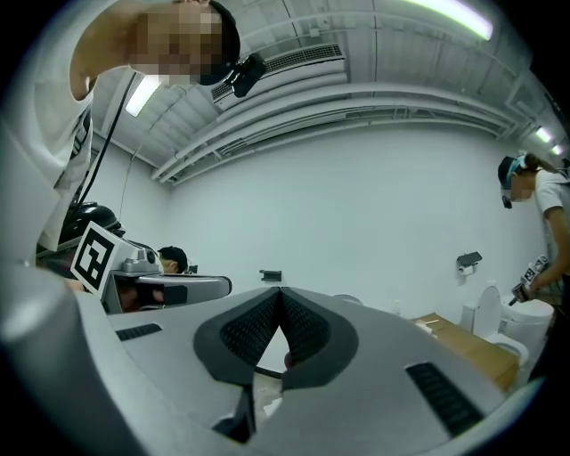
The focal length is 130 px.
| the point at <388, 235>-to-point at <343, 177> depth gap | 24 cm |
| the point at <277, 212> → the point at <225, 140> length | 104 cm |
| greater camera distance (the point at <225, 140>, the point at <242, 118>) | the point at <225, 140> |
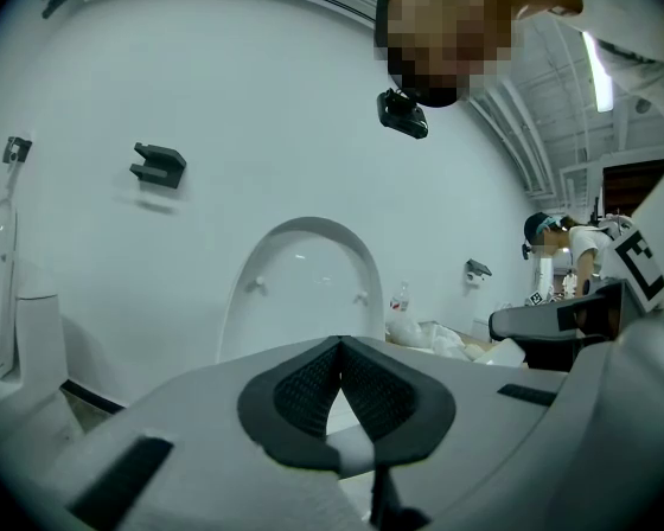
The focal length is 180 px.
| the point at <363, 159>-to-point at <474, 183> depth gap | 38 cm |
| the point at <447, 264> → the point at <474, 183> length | 77 cm |
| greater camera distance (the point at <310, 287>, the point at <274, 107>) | the point at <274, 107> |
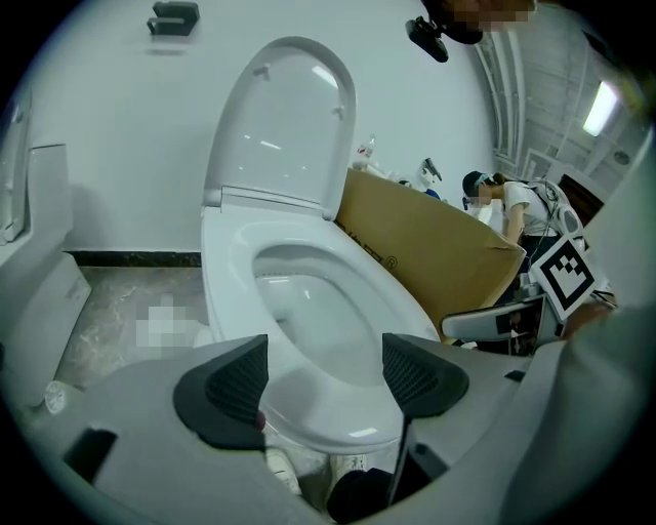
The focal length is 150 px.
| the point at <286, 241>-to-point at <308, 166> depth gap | 9 cm |
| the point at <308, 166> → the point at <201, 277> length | 71 cm |
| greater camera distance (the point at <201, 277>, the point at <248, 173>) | the point at <201, 277> |
